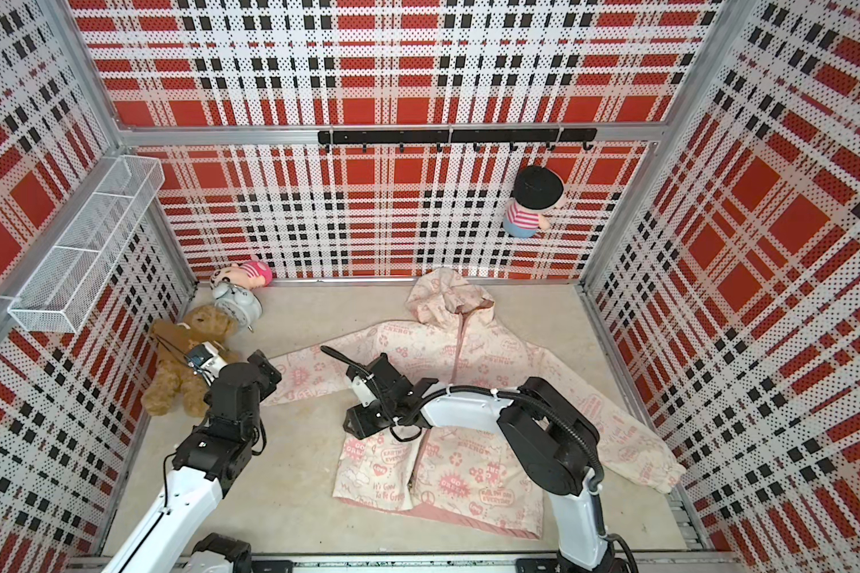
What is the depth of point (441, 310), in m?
1.075
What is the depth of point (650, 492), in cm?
84.7
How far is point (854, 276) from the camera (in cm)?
58.2
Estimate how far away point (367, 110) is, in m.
0.893
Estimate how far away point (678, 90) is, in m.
0.865
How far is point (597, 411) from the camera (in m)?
0.962
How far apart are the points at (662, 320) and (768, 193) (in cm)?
33.7
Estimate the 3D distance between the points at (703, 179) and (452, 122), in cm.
51.8
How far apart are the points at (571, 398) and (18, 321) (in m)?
1.073
